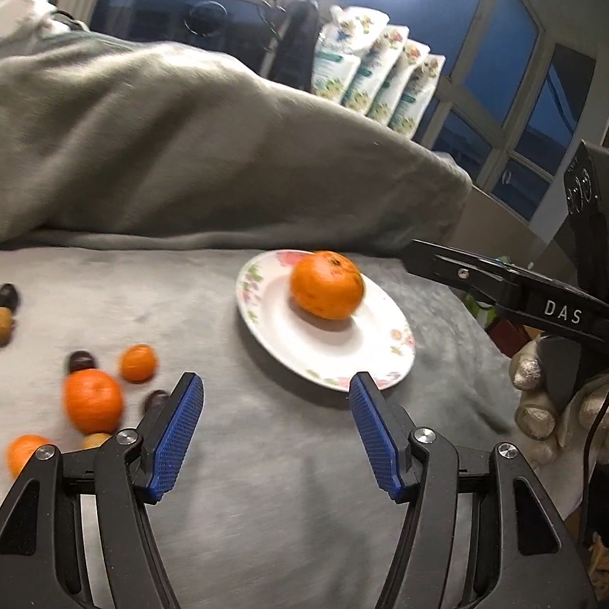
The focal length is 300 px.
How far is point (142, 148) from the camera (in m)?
0.232
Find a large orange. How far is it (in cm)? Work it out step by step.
Position in the image: (328, 285)
Endpoints: (293, 269), (361, 300)
Span in the image = √((361 − 293)² + (300 − 269)²) = 75 px
True span ≈ 7.0 cm
Depth = focal length × true span ÷ span in the image = 300 × 7.0 ÷ 75 = 28.0 cm
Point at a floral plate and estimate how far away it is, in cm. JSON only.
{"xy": [374, 342], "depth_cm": 28.6}
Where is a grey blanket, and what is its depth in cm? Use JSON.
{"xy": [160, 145], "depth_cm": 24.2}
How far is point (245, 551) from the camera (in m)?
0.124
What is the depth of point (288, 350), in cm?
24.7
